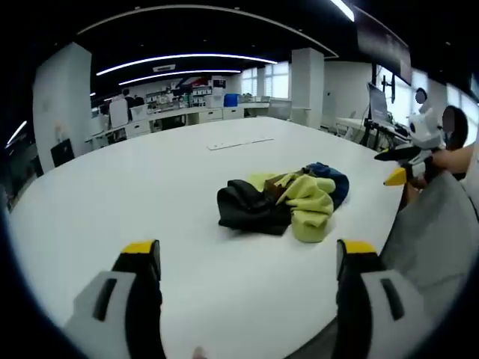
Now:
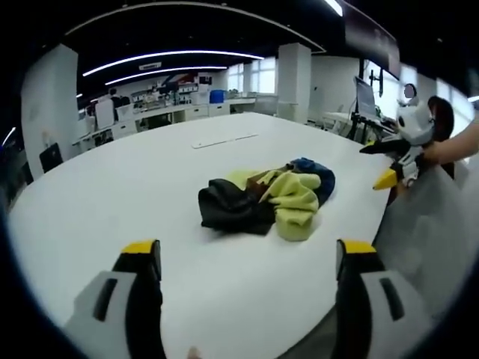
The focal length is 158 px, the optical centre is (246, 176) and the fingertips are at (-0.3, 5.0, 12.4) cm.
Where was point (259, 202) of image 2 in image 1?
[276, 203]
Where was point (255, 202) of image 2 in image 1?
[273, 203]
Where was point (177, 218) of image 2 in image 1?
[193, 217]
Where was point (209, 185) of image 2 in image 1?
[228, 185]
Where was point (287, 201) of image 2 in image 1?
[304, 203]
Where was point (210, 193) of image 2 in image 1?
[229, 193]
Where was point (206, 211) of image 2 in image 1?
[225, 210]
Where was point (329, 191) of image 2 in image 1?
[343, 195]
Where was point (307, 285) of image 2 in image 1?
[320, 285]
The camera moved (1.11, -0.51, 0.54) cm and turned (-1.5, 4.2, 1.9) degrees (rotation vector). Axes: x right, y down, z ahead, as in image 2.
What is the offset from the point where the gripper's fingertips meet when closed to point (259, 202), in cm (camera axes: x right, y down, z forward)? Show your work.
In image 1: (276, 203)
Lens distortion: small
Without the rotation = (276, 203) rotated by (1.5, -4.2, -1.9) degrees = (265, 198)
Shift in x = 265 - 259 = 6 px, too small to triangulate
Depth ≈ 26.8 cm
Right of the camera = (x - centre x) · depth / focal length = (259 - 246) · 26.8 / 158 = 2.2 cm
Down from the camera = (y - centre y) · depth / focal length = (202 - 176) · 26.8 / 158 = 4.4 cm
Offset = (right, down, depth) - fingertips = (2.2, 4.4, 26.8) - (-0.3, 5.0, 12.4) = (2.5, -0.6, 14.4) cm
Would the fingertips close on that exact spot? no
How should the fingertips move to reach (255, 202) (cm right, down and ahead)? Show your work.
In image 1: (273, 203)
Lens distortion: small
Without the rotation = (273, 203) rotated by (1.5, -4.2, -1.9) degrees = (262, 198)
Shift in x = 262 - 255 = 7 px, too small to triangulate
Depth ≈ 25.9 cm
Right of the camera = (x - centre x) · depth / focal length = (255 - 246) · 25.9 / 158 = 1.5 cm
Down from the camera = (y - centre y) · depth / focal length = (202 - 176) · 25.9 / 158 = 4.3 cm
Offset = (right, down, depth) - fingertips = (1.5, 4.3, 25.9) - (-0.3, 5.0, 12.4) = (1.8, -0.7, 13.5) cm
Would the fingertips close on that exact spot? no
